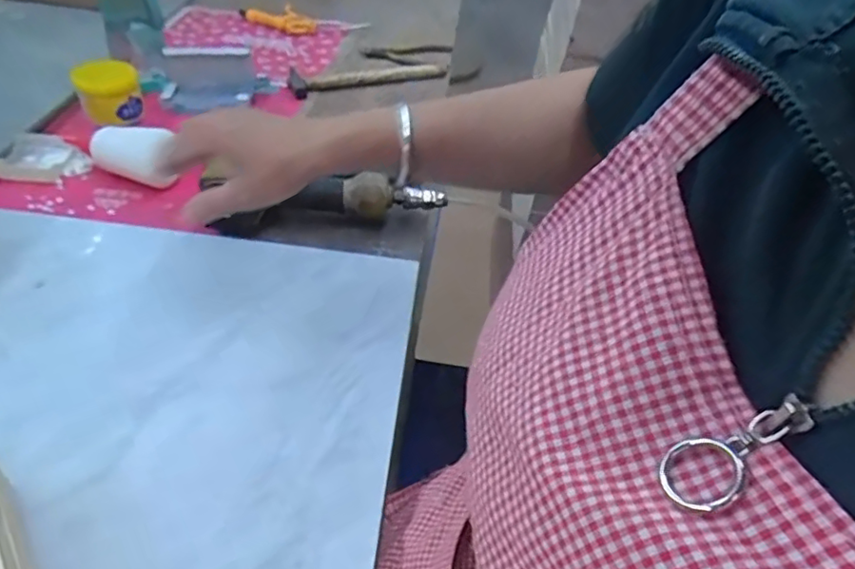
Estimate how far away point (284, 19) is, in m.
1.003
